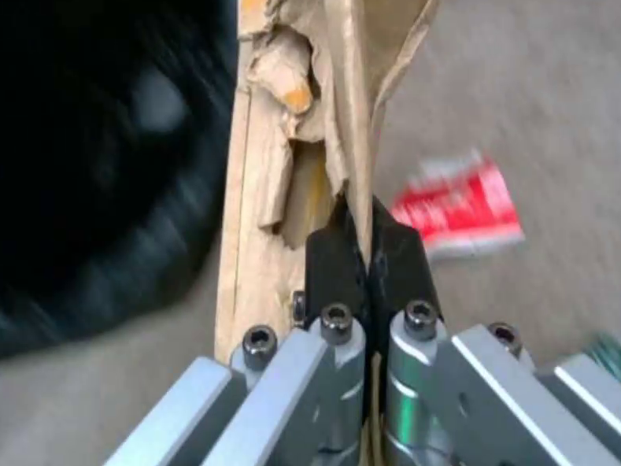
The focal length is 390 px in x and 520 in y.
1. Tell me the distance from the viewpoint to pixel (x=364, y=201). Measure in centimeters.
11.9
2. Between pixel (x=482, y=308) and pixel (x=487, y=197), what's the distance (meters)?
0.107
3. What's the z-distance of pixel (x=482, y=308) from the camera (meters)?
0.433
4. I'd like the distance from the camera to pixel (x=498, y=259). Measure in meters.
0.456
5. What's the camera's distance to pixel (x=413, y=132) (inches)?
22.8
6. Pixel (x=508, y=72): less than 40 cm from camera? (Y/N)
N
